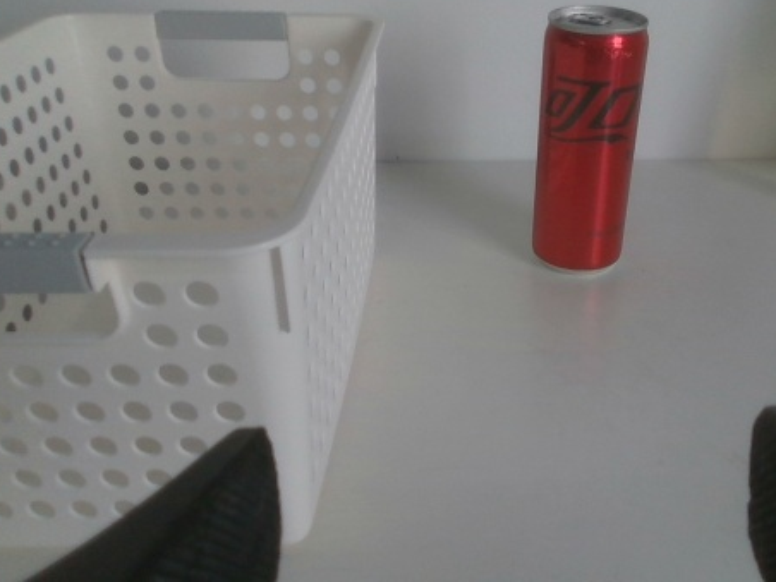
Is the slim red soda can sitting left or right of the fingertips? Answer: right
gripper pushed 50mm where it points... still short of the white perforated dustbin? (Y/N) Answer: Y
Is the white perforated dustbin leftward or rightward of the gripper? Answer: left
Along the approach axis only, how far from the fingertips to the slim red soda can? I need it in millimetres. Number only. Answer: 313
